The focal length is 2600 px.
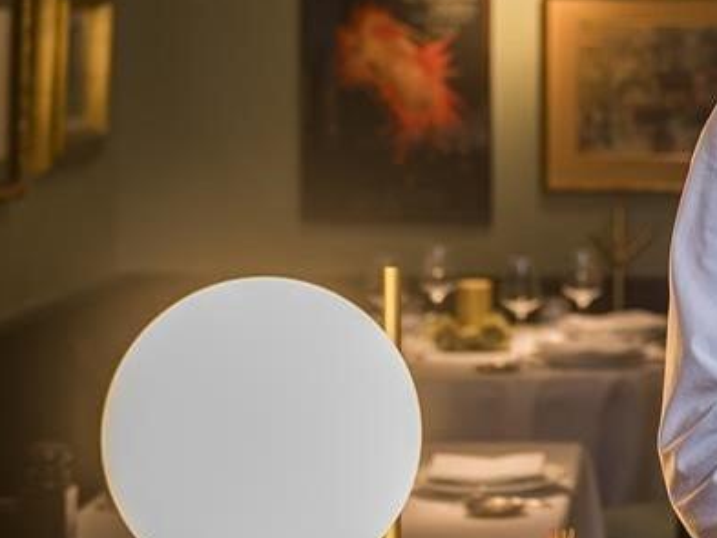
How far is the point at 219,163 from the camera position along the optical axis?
27.7 feet

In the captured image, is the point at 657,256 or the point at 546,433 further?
the point at 657,256

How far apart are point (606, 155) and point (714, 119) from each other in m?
5.82

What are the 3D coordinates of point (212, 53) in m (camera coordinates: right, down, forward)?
(-0.46, -0.69, 8.41)

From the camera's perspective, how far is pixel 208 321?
2295mm

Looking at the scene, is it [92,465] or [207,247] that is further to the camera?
[207,247]

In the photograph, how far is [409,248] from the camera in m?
8.39

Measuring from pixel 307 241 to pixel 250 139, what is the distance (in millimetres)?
374

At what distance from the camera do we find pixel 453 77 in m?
8.29

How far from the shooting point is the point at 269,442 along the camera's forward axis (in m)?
2.27

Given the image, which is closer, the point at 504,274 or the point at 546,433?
the point at 546,433

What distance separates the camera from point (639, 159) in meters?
8.22

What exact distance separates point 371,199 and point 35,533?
15.0ft

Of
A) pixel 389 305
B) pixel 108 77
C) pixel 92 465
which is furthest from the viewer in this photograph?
pixel 108 77

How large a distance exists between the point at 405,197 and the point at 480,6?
657 mm

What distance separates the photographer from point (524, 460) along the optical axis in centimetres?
504

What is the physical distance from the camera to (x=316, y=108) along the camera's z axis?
8358mm

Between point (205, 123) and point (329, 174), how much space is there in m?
0.43

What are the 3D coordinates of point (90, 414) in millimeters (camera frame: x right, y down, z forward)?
(-670, 367, 6647)

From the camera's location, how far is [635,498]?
22.0 ft

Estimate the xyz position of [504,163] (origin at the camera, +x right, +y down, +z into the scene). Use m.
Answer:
(0.47, -0.34, 8.32)

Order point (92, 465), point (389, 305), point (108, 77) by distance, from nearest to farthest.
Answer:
point (389, 305) → point (92, 465) → point (108, 77)

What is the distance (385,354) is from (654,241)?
6.10 m
